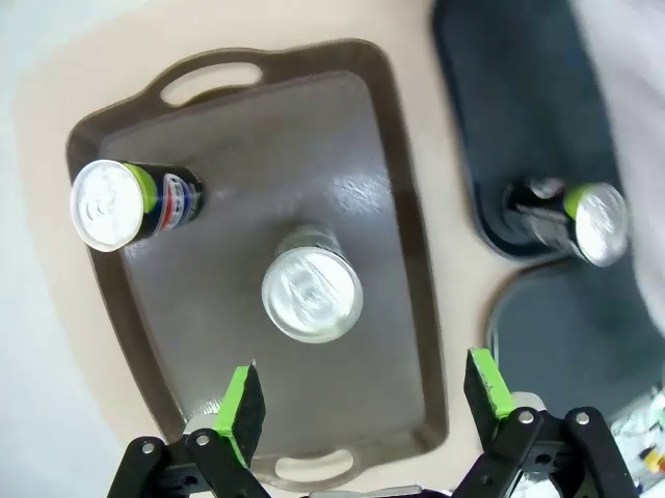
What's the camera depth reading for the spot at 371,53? 26.2 cm
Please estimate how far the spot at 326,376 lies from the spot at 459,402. 14.6 cm
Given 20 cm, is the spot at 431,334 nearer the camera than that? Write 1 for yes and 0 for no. 0
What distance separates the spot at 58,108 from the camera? 27.3 cm
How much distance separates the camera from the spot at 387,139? 29.5 cm
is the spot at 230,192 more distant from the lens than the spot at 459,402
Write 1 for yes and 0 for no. 0
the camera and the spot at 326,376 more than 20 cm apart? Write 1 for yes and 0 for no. 1
